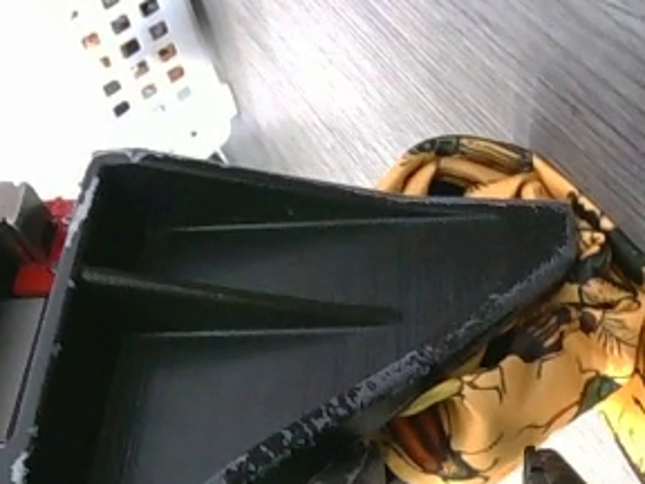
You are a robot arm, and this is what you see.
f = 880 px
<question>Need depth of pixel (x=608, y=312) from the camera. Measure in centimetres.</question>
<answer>around 14.1 centimetres</answer>
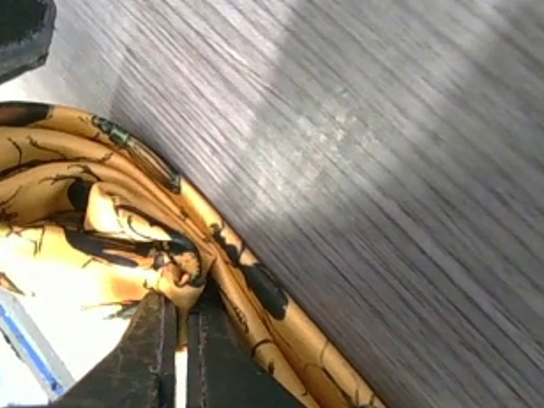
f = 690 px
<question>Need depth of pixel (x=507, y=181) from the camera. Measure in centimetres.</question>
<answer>around 7.9 centimetres</answer>
